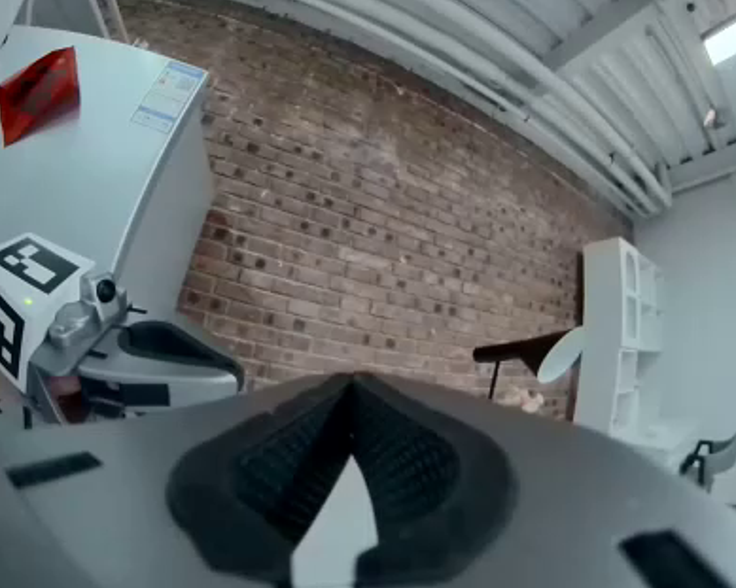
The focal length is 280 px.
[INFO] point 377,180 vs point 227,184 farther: Point 377,180.
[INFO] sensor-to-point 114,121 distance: 28.0 cm.
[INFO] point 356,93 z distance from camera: 112.4 cm.
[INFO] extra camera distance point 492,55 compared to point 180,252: 48.4 cm.
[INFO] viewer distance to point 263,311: 97.6 cm.
